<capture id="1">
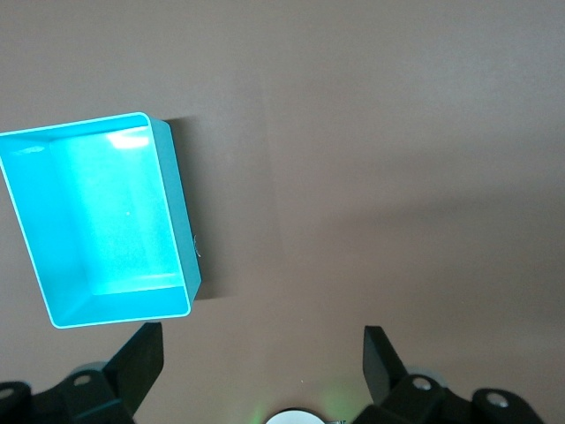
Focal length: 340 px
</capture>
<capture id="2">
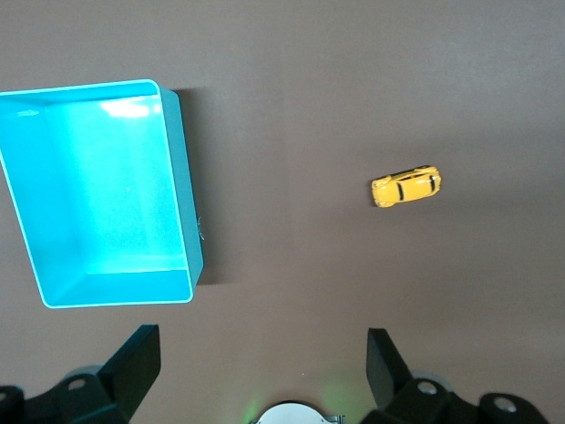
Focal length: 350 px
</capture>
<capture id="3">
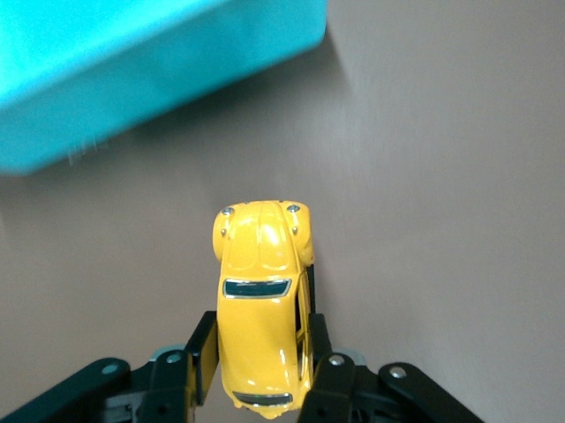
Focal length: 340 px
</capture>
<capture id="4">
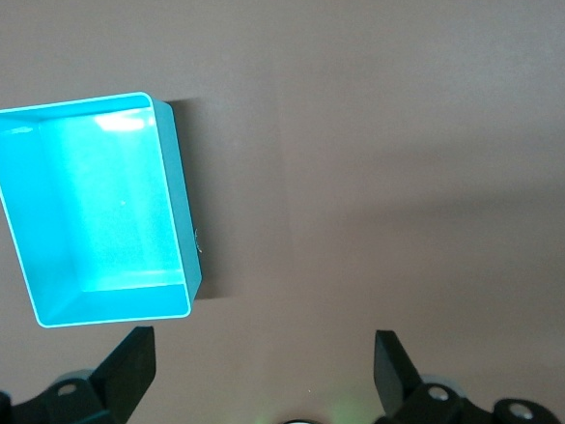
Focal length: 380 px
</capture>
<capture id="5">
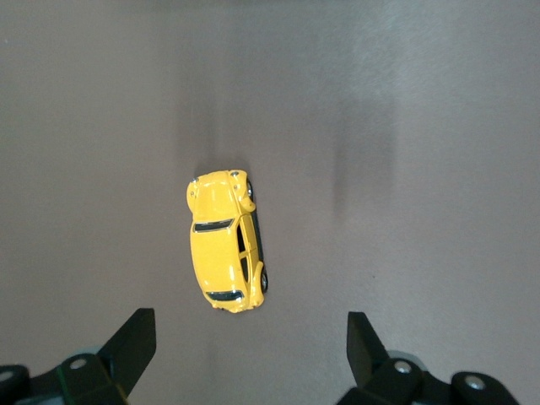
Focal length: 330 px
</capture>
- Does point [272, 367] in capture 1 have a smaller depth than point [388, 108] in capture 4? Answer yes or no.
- No
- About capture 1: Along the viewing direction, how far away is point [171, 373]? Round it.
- 0.70 m
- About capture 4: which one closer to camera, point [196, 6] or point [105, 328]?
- Point [196, 6]
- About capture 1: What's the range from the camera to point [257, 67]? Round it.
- 0.56 m
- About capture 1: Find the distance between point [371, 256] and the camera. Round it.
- 0.62 m
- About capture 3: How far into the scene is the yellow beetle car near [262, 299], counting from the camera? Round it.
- 0.15 m
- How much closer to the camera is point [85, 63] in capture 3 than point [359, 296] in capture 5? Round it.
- 0.04 m
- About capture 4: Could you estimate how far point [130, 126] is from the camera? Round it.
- 0.59 m
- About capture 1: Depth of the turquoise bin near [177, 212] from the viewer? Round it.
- 0.57 m
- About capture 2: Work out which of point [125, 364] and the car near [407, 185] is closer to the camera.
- Point [125, 364]
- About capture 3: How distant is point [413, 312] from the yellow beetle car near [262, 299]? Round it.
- 0.15 m
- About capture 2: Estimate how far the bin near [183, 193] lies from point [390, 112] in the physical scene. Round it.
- 0.34 m
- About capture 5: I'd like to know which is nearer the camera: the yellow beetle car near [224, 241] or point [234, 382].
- The yellow beetle car near [224, 241]
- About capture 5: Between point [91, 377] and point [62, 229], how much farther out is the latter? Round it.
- 0.20 m
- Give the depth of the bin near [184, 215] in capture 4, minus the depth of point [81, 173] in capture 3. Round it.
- 0.29 m
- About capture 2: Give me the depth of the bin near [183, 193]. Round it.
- 0.54 m
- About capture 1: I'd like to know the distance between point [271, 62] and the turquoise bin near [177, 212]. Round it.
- 0.29 m
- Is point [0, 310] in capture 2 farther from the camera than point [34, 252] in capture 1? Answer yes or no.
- Yes
